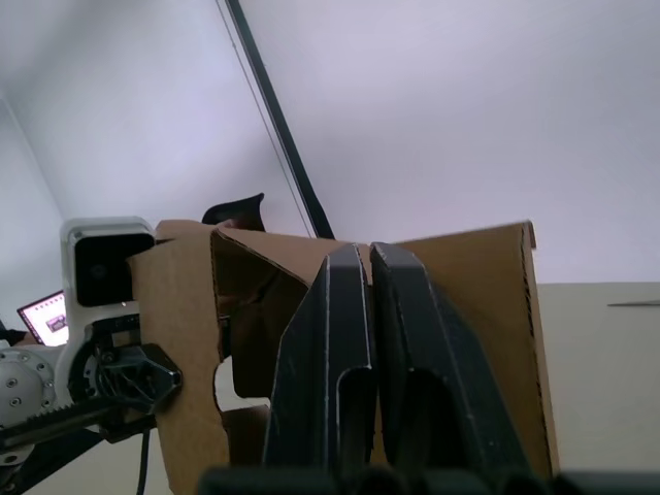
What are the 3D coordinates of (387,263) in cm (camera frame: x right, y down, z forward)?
(1.2, 0.4, 7.9)

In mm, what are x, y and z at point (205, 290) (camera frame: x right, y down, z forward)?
(-35, 14, 118)

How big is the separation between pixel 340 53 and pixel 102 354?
0.811 metres

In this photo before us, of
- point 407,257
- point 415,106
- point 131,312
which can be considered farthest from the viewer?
point 415,106

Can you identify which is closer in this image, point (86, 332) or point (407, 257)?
point (407, 257)

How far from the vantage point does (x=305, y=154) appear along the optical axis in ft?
3.241

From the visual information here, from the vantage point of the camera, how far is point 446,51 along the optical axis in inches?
28.98

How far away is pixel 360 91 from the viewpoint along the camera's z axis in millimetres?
857

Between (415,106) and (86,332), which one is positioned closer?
(86,332)

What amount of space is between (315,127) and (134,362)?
33.33 inches

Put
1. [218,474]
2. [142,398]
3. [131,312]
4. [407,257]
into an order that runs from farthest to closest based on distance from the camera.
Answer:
[131,312] > [142,398] > [407,257] > [218,474]

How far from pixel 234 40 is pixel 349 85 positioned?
0.351 metres

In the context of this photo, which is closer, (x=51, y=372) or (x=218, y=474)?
(x=218, y=474)

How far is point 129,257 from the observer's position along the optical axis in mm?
227

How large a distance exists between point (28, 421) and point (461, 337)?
20.8cm

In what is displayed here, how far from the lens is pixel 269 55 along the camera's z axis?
951 millimetres

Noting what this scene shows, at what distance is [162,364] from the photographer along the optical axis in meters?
0.148

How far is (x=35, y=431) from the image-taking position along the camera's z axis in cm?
18.1

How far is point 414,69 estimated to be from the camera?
2.557 ft

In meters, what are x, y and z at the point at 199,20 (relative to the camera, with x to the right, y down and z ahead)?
(-0.327, -0.586, 1.047)

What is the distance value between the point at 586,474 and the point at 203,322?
10.1cm

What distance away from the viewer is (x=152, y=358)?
15.6cm

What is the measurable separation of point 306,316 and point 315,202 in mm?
959
